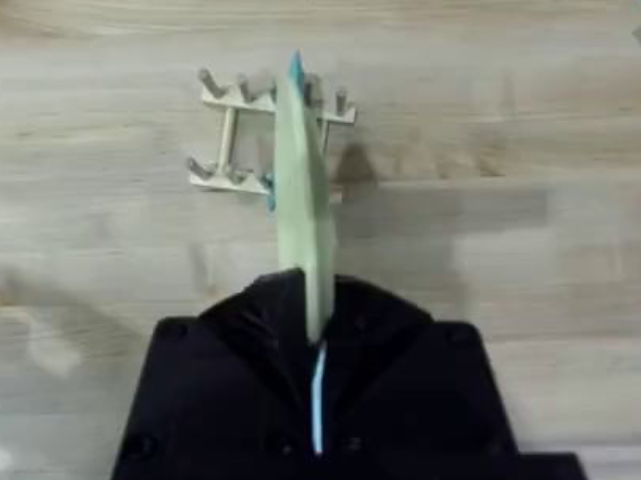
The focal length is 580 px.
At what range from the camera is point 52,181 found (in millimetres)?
486

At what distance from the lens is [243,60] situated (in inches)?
19.22

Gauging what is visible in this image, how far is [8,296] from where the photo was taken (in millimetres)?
483

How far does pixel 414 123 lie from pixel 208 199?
0.184 meters

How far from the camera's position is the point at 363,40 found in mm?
487

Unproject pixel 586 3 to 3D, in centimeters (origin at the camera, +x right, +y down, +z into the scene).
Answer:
(22.2, -19.7, 48.6)

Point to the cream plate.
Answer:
(304, 208)

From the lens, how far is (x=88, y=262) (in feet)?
1.584

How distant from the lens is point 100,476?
475 mm

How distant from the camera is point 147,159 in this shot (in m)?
0.486

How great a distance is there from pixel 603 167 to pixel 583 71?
82 mm

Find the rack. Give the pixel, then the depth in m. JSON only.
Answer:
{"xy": [229, 129], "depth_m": 0.474}

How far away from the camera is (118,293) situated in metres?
0.481

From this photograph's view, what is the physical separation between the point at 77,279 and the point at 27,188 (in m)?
0.090

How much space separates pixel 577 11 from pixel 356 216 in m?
0.251

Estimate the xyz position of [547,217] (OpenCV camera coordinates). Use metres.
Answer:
(0.186, -0.018, 0.478)
